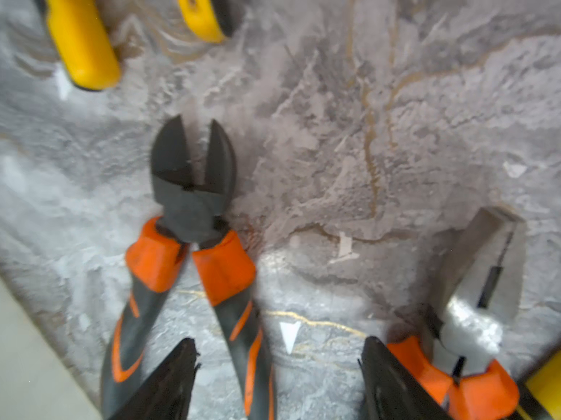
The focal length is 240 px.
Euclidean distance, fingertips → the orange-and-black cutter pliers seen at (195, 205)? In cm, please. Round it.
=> 6
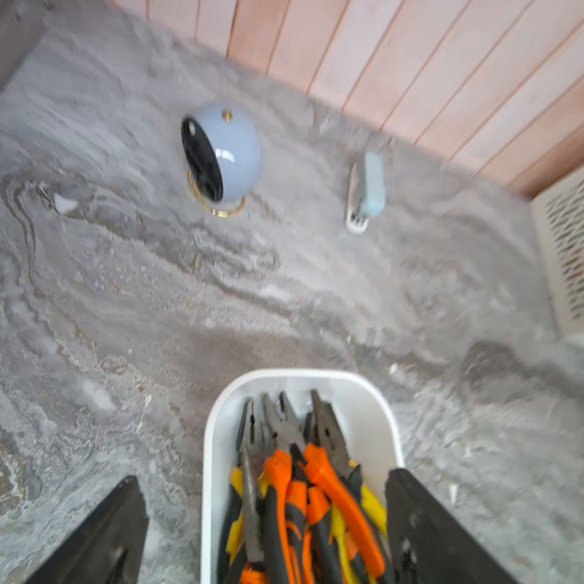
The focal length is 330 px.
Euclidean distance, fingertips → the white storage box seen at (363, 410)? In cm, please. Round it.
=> 22
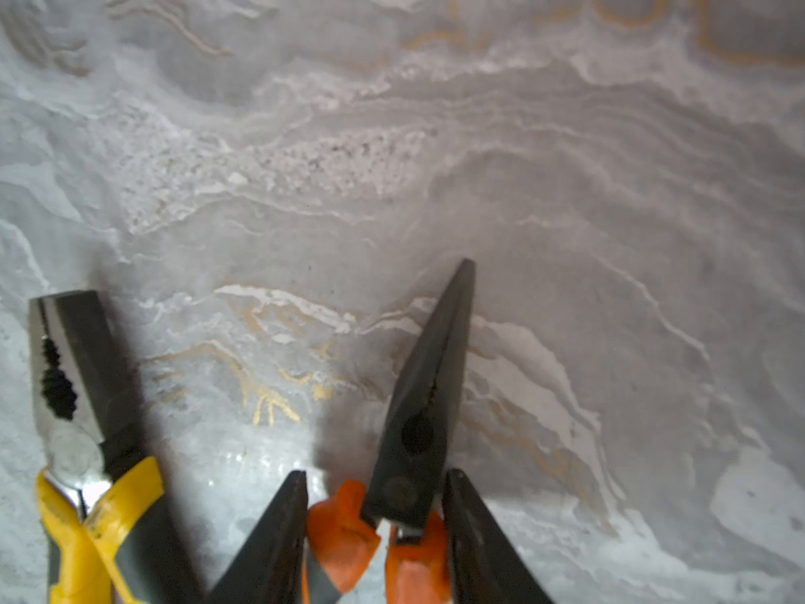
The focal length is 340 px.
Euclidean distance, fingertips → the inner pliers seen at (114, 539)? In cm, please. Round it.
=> 8
